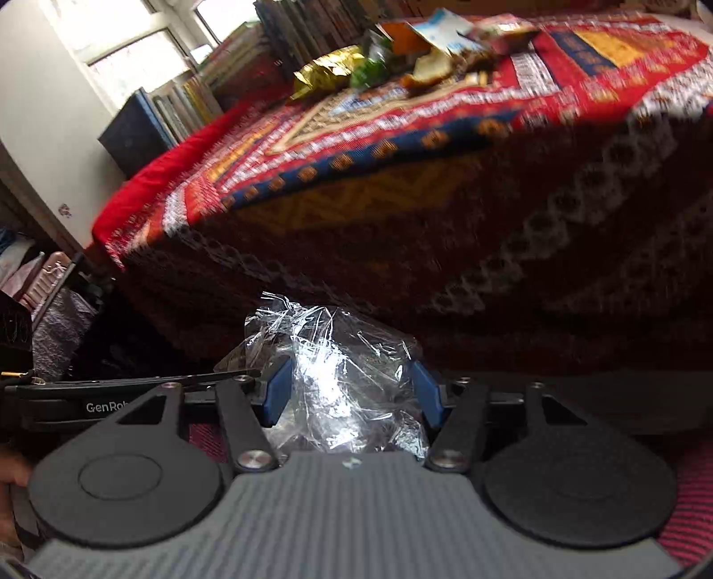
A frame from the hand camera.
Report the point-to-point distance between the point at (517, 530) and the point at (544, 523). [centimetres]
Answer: around 0.5 centimeters
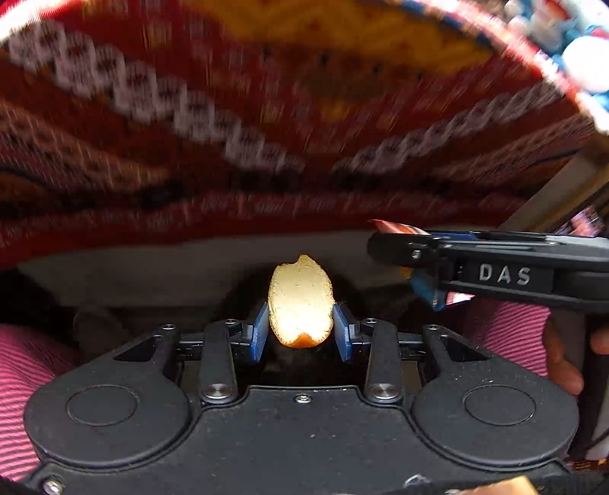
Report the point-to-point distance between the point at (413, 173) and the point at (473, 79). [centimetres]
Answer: around 11.6 centimeters
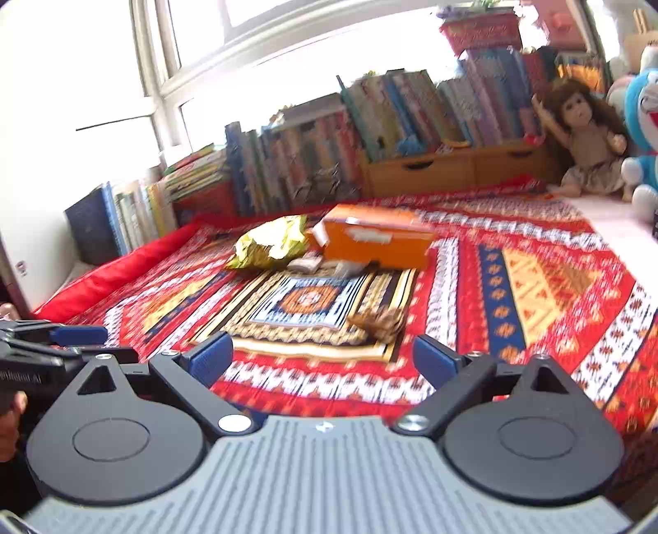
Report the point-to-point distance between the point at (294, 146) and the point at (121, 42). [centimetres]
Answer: around 96.9 centimeters
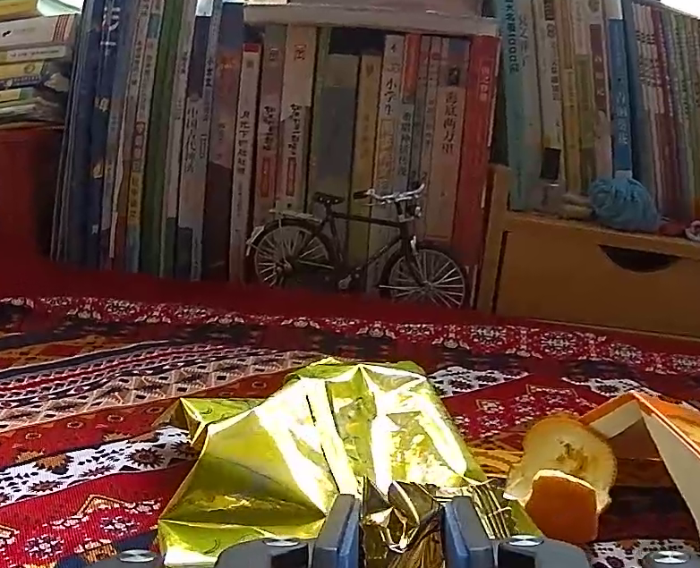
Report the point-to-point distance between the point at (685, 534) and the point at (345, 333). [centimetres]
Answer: around 27.3 centimeters
